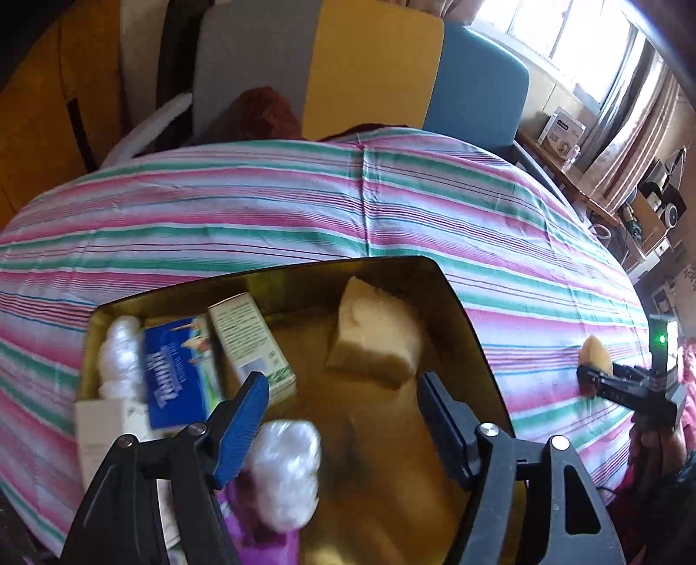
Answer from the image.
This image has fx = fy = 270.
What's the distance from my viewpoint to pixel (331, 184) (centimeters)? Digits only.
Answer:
31.5
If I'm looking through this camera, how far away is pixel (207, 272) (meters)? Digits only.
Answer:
0.225
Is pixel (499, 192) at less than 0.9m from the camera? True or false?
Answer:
true
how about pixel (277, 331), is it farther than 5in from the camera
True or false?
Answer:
true
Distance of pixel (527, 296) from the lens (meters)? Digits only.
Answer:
0.288
